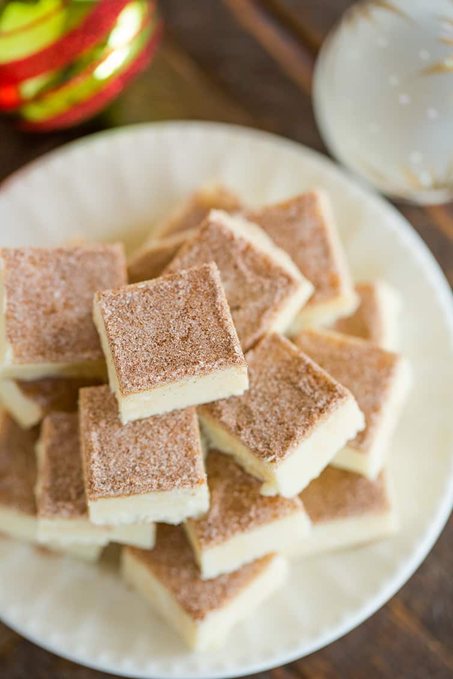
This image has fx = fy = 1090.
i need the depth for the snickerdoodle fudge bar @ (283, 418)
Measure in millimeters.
215 mm
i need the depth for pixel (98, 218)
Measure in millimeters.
274 mm
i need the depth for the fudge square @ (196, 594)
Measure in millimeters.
232 mm
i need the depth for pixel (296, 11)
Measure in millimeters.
301 mm
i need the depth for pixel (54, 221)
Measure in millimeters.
272 mm
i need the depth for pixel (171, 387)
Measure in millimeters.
205 mm
